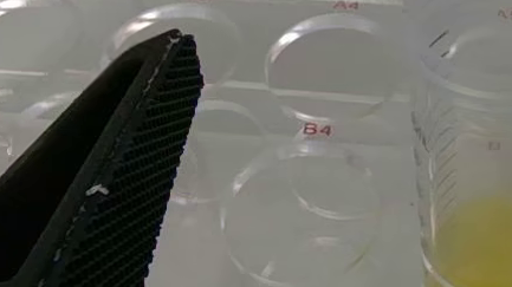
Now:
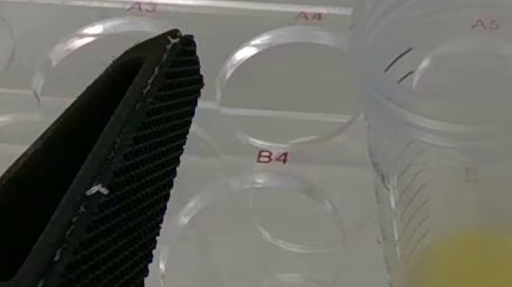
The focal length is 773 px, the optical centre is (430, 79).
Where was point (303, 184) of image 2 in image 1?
[337, 157]
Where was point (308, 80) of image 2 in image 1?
[339, 64]
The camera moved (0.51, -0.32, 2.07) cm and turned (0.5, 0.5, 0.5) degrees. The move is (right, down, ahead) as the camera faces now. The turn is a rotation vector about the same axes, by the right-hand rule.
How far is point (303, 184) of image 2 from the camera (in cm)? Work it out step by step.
Same point in image 1: (337, 157)
Lens distortion: small
Without the rotation = (337, 157) rotated by (-0.5, -0.5, -0.5) degrees = (331, 165)
Parallax in x = 331 - 303 = 28 px
Pixels from centre = 331 - 430 = -99 px
Depth = (focal length * move right - pixels from centre * move ahead) / parallax = (773 * 0.51 - (-99) * 2.07) / 28 = (394.23 - (-204.93)) / 28 = 599.16 / 28 = 21.4 cm
